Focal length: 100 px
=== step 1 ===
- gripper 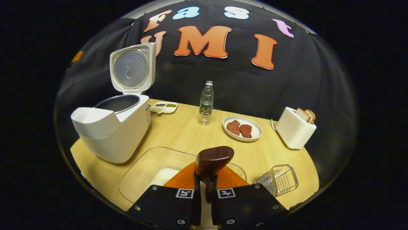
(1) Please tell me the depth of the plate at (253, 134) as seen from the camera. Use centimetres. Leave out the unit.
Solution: 44.6
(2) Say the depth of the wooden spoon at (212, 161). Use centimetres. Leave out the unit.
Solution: 7.8
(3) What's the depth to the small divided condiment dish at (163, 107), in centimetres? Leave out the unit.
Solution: 60.8
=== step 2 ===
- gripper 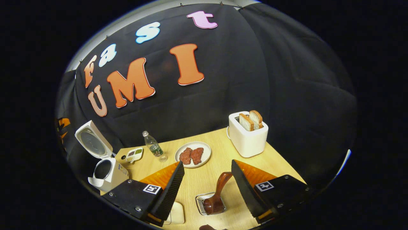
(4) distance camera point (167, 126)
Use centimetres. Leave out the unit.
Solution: 70.1
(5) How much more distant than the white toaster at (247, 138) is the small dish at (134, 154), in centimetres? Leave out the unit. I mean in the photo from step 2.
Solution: 22.3
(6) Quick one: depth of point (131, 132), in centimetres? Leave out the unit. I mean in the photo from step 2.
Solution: 68.1
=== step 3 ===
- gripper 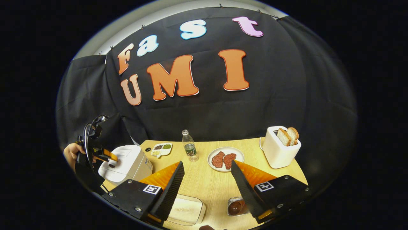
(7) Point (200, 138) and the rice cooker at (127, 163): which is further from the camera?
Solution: point (200, 138)
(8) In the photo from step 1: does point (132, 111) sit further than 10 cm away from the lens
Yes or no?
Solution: yes
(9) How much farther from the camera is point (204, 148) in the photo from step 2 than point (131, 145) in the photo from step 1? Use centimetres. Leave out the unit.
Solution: 31.8
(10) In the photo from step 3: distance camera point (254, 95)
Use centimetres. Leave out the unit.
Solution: 58.6
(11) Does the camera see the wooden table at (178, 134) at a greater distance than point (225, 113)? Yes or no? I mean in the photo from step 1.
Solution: no
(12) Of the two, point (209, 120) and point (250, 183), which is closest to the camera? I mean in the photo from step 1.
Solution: point (250, 183)
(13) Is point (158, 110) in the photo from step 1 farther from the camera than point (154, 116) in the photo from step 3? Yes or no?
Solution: no
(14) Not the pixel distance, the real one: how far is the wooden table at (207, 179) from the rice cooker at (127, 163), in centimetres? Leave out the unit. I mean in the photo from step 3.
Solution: 38.5
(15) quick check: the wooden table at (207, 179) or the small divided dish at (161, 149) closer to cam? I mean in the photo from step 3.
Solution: wooden table
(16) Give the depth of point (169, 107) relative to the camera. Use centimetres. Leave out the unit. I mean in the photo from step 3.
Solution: 72.2
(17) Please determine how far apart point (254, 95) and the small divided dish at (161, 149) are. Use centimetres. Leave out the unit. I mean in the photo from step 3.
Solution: 78.6
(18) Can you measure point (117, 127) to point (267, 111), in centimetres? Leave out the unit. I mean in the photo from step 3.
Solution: 139.3
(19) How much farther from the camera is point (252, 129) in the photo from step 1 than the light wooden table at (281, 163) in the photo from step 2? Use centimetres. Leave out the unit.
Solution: 17.7
